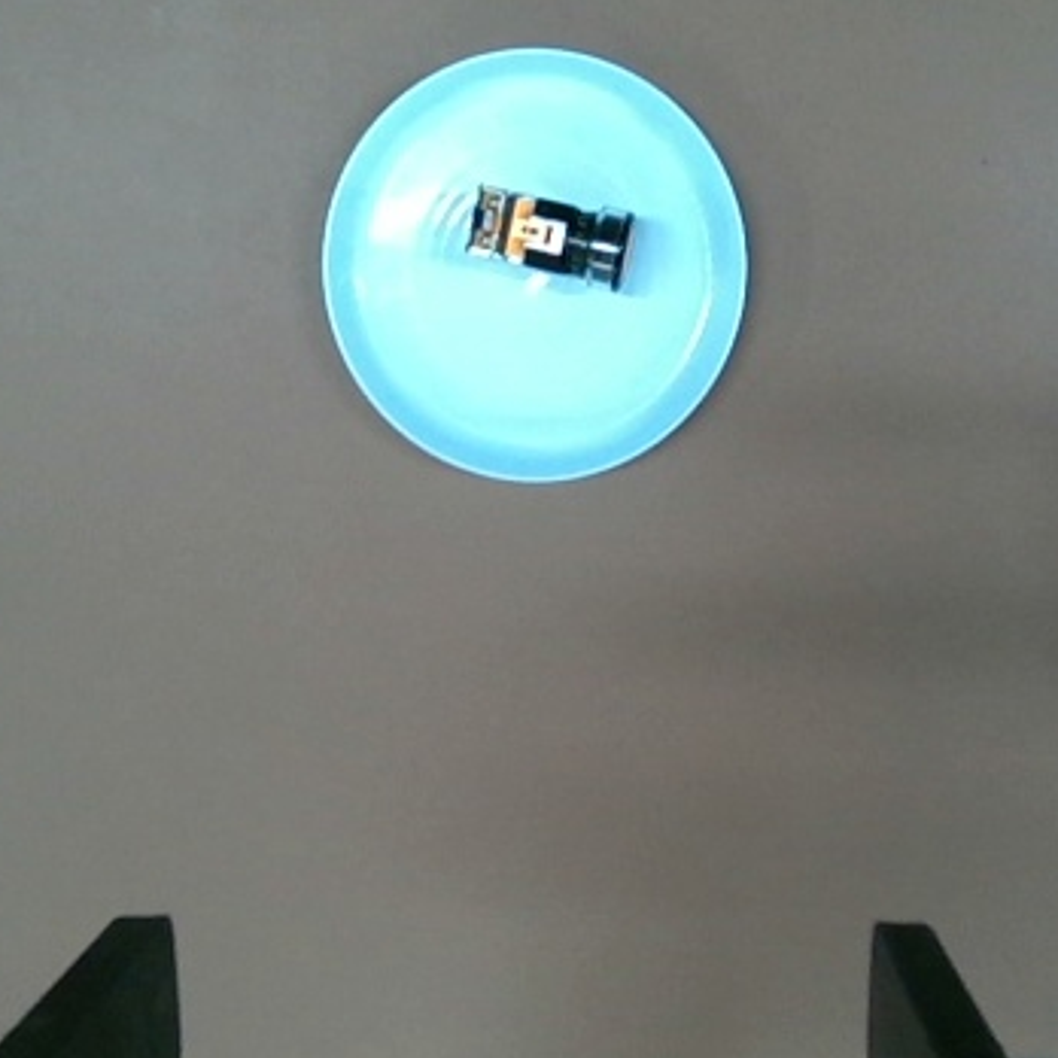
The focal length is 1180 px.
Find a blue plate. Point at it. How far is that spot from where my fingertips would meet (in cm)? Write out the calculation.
Where the fingertips would meet: at (522, 987), depth ≈ 16.4 cm
Blue plate: at (521, 375), depth ≈ 53.8 cm
Ahead = object depth - fingertip depth = 53.8 - 16.4 = 37.4 cm
Right of the fingertips ≈ -2.4 cm
Down from the fingertips ≈ -13.8 cm
Distance = √(ahead² + right² + down²) = √(37.4² + (-2.4)² + (-13.8)²) = 39.9 cm
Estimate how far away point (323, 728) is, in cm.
57.9
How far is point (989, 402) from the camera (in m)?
0.549
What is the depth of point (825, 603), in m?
0.569
